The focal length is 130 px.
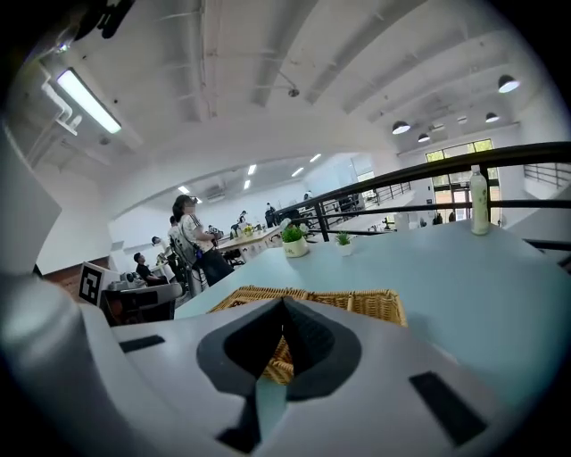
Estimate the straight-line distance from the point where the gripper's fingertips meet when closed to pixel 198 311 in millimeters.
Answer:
488

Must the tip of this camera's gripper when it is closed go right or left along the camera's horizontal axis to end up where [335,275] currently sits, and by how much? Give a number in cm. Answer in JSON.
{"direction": "right", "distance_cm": 16.1}

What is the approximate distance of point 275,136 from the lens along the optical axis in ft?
8.92

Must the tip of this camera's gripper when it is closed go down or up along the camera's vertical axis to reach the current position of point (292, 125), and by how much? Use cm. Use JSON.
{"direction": "up", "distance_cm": 274.0}

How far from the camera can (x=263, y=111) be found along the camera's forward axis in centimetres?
255.2

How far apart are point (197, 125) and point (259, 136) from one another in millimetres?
1355

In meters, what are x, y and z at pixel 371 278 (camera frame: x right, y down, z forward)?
(0.227, 0.118, 0.304)

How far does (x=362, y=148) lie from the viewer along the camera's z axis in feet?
12.19

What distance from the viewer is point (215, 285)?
1.975 feet

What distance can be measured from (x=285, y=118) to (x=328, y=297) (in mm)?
3927

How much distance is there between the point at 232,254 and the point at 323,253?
2.79 metres

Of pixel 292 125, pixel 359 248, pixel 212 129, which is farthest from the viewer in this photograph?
pixel 292 125

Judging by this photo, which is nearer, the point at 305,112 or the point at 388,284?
the point at 388,284

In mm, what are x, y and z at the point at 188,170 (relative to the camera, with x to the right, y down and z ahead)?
(-1827, -1180, 2125)

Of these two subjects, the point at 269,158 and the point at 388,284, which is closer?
the point at 388,284

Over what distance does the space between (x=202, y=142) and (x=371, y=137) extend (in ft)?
17.81

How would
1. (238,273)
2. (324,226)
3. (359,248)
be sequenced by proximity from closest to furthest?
(359,248) → (238,273) → (324,226)

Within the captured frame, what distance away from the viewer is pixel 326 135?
320.9 cm

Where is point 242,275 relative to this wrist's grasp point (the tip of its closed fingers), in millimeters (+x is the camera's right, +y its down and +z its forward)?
(-201, 159, 525)

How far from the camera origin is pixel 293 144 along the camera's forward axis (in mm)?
2896

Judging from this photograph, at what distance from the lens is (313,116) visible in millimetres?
3025

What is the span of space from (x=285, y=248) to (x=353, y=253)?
0.31 m

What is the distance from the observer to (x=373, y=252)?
41.9cm

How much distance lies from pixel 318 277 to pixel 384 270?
19.5 centimetres

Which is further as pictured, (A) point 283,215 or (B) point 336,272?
(A) point 283,215

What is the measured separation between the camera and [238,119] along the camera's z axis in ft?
7.81

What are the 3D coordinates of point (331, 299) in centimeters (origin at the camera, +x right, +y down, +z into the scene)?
(7.5, 10.7, 19.6)
